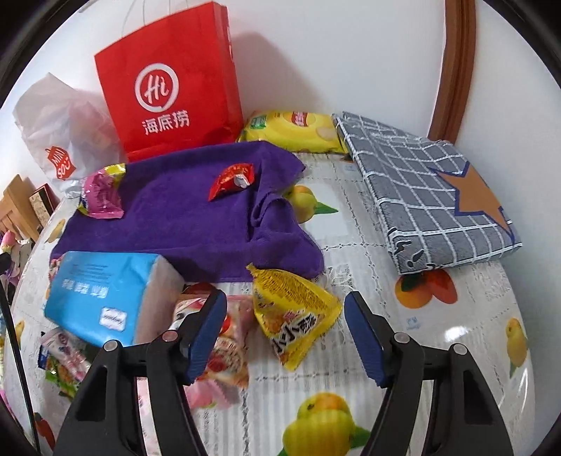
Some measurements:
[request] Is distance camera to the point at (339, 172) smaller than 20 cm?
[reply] No.
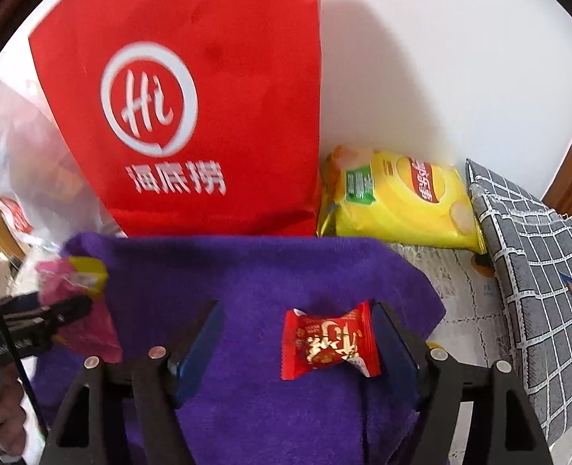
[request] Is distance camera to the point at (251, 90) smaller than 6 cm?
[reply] No.
